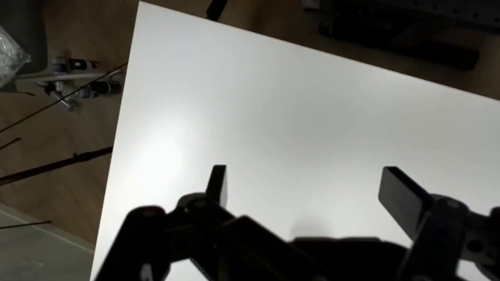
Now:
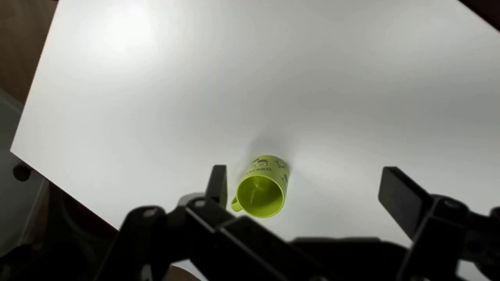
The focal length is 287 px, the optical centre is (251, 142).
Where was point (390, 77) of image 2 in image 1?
[387, 148]
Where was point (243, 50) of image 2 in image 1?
[260, 159]
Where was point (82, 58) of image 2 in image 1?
[136, 200]
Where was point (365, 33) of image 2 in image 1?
[352, 121]
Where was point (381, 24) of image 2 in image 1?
[362, 111]
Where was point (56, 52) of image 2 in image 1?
[115, 201]
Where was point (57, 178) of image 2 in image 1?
out of view
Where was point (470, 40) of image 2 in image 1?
[440, 103]
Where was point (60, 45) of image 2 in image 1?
[117, 195]
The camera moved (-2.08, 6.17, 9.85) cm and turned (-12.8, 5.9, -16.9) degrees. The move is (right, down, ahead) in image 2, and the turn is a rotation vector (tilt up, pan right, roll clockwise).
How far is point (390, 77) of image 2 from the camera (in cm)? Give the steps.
Match in image 1: (387, 148)
Lens distortion: small
Without the rotation = (387, 148) rotated by (12.8, -5.9, 16.9) degrees = (355, 119)
Parallax in y = 119 − 77 = 42 px
Pixels from centre = 119 − 142 = -23 px
Depth = (focal length × move down − pixels from centre × move ahead) / parallax = (287 × 6.17 − (-23) × 9.85) / 42 = (1770.79 − (-226.55)) / 42 = 1997.34 / 42 = 47.6 cm
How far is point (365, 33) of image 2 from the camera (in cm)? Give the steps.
Match in image 1: (352, 121)
Lens distortion: small
Without the rotation = (352, 121) rotated by (12.8, -5.9, 16.9) degrees = (334, 84)
Parallax in y = 84 − 33 = 51 px
Pixels from centre = 84 − 142 = -58 px
Depth = (focal length × move down − pixels from centre × move ahead) / parallax = (287 × 6.17 − (-58) × 9.85) / 51 = (1770.79 − (-571.3)) / 51 = 2342.09 / 51 = 45.9 cm
